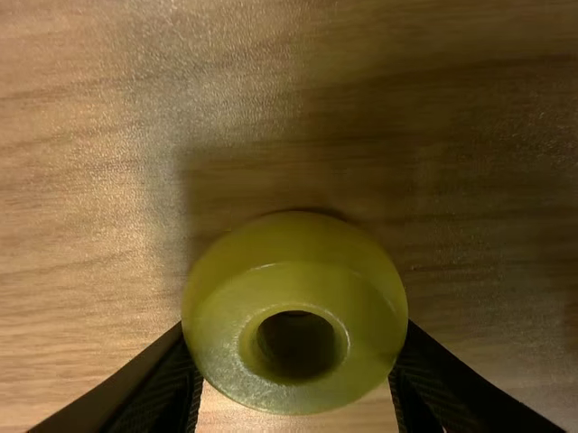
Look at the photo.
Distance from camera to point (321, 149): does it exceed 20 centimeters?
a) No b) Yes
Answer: a
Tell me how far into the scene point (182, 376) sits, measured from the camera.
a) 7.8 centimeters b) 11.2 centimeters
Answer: a
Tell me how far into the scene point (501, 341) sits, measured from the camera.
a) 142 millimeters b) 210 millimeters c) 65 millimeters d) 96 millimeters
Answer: d
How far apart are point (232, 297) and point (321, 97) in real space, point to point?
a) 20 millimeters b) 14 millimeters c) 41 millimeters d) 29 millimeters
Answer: c
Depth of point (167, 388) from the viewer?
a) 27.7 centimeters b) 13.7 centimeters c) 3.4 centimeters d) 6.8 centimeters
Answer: d
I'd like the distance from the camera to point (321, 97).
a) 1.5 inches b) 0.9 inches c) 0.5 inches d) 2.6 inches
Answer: d
